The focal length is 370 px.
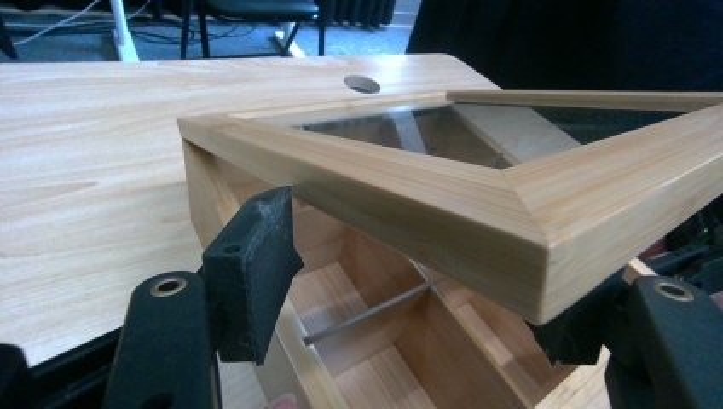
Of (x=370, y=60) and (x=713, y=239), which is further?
(x=370, y=60)

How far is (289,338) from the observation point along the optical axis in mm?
148

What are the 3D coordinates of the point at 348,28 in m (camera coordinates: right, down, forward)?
(-0.079, -1.088, 2.268)

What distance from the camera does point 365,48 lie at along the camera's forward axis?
2087 mm

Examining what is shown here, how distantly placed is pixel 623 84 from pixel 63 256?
131.0 cm

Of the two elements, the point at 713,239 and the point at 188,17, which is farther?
the point at 188,17

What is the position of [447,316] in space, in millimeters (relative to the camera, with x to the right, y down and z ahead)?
(42, 55, 182)

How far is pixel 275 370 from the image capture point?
0.166m

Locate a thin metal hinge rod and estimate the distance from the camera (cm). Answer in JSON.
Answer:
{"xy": [367, 312], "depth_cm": 16.8}

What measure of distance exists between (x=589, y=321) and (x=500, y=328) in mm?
193

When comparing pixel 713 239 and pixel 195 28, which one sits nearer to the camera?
pixel 713 239

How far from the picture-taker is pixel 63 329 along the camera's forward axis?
0.200 m

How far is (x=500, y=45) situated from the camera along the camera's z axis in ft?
4.638

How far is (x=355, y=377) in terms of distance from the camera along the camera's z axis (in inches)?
8.41

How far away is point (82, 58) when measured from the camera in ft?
4.667

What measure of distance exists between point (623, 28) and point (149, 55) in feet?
5.611

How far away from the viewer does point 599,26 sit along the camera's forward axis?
108.9 centimetres

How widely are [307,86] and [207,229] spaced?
28.4 cm
